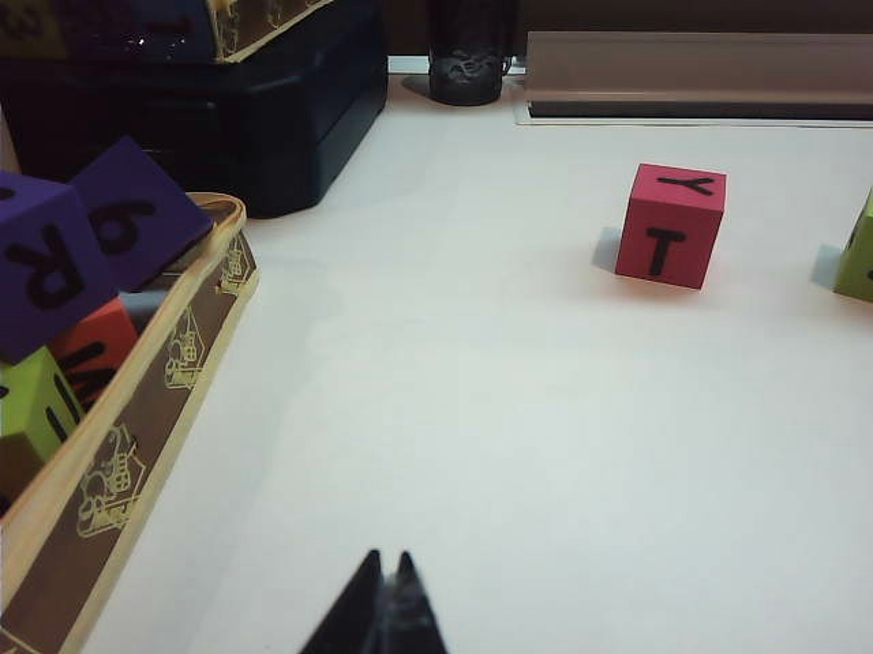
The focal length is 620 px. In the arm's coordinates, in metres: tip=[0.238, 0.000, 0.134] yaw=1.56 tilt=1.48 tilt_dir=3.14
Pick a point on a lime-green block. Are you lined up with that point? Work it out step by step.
Lime-green block: at (847, 285)
Where the gripper would land if it went straight down: below the image
Error right in the image ~ 0.228 m
Error up in the image ~ 0.249 m
Image right, in the arm's axes = (cos(yaw), sin(yaw)) = (cos(1.56), sin(1.56)) = (0.011, 1.000)
Image up, in the arm's axes = (-sin(yaw), cos(yaw)) = (-1.000, 0.011)
Move = error right * image right + error up * image up = 0.228 * (0.011, 1.000) + 0.249 * (-1.000, 0.011) = (-0.246, 0.231) m
Goal = tip + move = (0.238, 0.000) + (-0.246, 0.231) = (-0.008, 0.231) m
Length of the move = sqrt((-0.246)**2 + 0.231**2) = 0.337 m
Lined up (within 0.02 m)? 0.337 >= 0.02, so no
